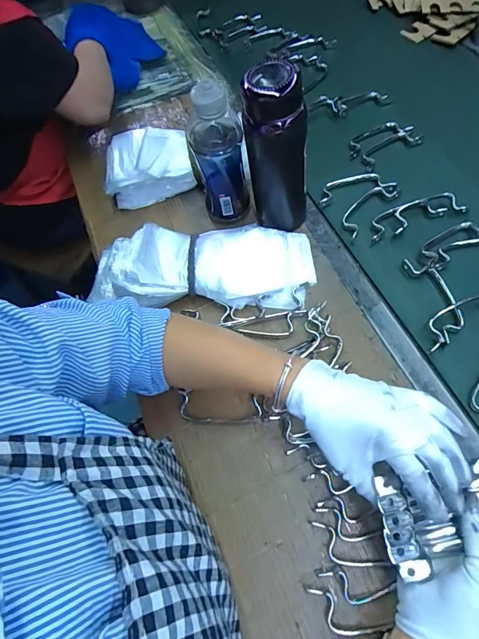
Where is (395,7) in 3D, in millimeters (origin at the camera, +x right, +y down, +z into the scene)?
(362, -726, 831)

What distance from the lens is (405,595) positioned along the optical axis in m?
0.34

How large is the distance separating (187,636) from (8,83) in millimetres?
685

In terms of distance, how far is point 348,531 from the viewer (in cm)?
42.7

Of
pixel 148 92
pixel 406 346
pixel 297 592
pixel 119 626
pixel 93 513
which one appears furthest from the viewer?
pixel 148 92

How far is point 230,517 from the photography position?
45.2 centimetres

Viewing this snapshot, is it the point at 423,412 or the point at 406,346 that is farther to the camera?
the point at 406,346

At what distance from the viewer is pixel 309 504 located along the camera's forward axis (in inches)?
17.64

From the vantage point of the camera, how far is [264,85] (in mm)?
400

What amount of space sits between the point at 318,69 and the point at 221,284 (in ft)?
1.86

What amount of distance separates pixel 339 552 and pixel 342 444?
0.496ft

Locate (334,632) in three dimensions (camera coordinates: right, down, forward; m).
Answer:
(0.090, 0.288, 0.397)

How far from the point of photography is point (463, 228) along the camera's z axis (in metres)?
0.56

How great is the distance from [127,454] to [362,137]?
24.86 inches

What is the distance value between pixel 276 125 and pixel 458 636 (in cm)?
48.2

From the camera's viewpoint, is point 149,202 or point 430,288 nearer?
point 430,288

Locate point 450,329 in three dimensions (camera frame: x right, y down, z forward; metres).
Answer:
(0.272, 0.011, 0.498)

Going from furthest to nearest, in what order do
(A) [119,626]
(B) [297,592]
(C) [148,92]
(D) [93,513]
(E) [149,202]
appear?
(C) [148,92]
(E) [149,202]
(B) [297,592]
(D) [93,513]
(A) [119,626]

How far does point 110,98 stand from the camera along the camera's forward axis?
0.65 meters

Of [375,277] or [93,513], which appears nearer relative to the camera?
[93,513]

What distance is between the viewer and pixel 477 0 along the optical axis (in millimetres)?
785

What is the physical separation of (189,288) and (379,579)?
0.39 meters

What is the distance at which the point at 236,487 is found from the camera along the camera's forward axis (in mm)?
462
